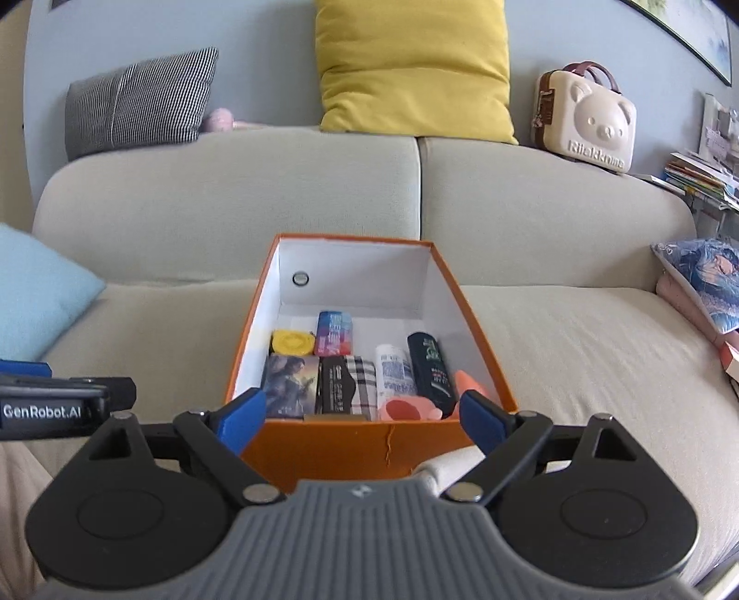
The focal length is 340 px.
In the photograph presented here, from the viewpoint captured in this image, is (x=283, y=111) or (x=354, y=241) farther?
(x=283, y=111)

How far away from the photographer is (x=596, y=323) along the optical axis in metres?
0.516

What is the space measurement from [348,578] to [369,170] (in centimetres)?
63.4

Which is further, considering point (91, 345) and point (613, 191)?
point (613, 191)

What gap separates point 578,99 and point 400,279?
2.065 feet

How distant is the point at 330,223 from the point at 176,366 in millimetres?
360

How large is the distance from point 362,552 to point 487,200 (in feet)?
2.222

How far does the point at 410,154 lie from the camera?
60.6 centimetres

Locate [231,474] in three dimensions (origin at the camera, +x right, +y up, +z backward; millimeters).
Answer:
(-29, -32, -61)

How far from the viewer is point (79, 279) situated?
43.5 cm

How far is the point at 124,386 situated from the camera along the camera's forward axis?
0.151m

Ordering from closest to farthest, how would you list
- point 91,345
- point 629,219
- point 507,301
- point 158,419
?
point 158,419 → point 91,345 → point 507,301 → point 629,219

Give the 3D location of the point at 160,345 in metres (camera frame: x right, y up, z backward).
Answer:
(-0.299, -0.044, -0.420)

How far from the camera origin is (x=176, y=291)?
0.539 meters

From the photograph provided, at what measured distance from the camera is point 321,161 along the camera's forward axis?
0.584m

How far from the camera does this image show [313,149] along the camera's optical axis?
0.581 meters

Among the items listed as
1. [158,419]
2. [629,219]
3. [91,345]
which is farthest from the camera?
[629,219]

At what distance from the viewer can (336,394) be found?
13.49 inches

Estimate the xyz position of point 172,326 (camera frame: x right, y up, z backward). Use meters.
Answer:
(-0.301, -0.018, -0.457)

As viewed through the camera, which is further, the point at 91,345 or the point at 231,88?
the point at 231,88

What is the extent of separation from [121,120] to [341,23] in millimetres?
510

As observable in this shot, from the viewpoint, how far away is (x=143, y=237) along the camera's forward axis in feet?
1.853

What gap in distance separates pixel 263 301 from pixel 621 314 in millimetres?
629
